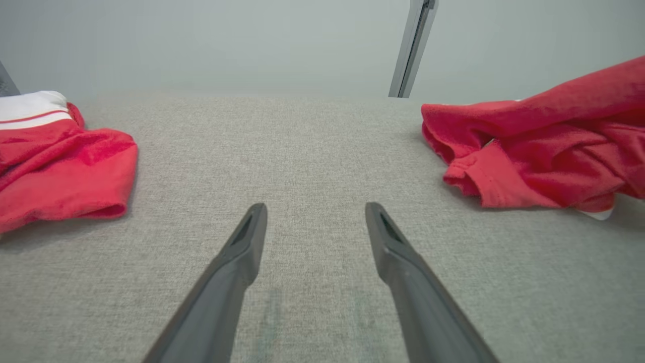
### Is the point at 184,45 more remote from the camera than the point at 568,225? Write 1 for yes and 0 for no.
1

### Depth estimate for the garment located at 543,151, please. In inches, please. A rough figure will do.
8 inches

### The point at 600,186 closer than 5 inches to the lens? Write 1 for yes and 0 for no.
0

